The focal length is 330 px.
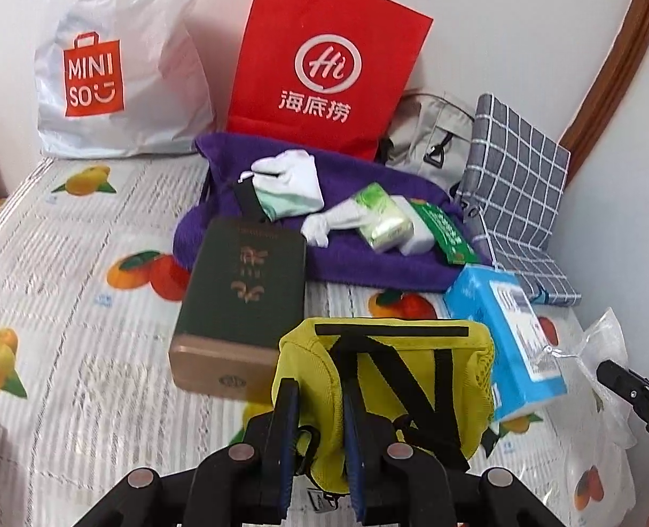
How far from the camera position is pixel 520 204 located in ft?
1.60

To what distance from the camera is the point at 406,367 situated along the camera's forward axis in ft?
0.41

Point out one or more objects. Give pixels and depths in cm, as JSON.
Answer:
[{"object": "dark green box", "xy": [243, 298], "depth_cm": 19.8}, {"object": "white plastic shopping bag", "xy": [120, 57], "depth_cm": 24.3}, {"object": "tall red paper bag", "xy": [329, 57], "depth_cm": 36.5}]

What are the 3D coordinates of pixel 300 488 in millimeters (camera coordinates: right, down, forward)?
(-15, 146, 178)

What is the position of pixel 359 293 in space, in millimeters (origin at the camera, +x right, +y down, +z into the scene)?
(35, 30, 322)

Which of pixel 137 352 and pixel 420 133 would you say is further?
pixel 420 133

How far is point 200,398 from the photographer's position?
20.2 centimetres

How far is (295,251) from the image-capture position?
0.24 metres

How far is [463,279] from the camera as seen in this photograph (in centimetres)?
32.3

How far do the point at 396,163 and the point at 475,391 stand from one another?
463 mm

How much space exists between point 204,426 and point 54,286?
0.600ft

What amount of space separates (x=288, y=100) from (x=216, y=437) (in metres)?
0.40

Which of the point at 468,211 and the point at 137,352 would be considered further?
the point at 468,211

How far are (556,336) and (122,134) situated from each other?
0.65 meters

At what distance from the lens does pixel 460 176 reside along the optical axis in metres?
0.49

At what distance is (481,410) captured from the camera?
0.12m

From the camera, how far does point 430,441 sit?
11.3cm

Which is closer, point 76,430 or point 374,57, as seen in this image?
point 76,430
